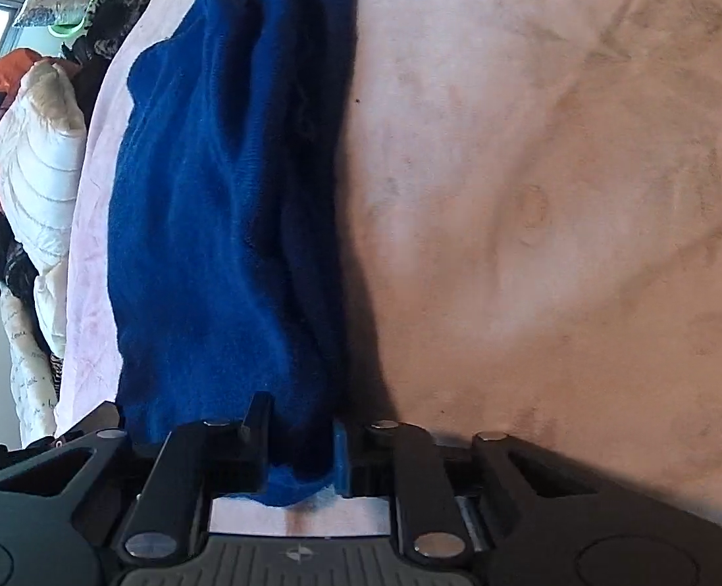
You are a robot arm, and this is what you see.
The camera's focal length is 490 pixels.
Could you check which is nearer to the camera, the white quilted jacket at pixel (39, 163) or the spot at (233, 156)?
spot at (233, 156)

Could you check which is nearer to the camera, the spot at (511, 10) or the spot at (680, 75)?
spot at (680, 75)

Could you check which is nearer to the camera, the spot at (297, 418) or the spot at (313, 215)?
spot at (297, 418)

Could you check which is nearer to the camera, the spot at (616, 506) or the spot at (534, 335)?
spot at (616, 506)

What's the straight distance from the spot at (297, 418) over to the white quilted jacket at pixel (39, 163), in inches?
27.9

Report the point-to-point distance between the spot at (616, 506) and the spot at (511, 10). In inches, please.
4.8

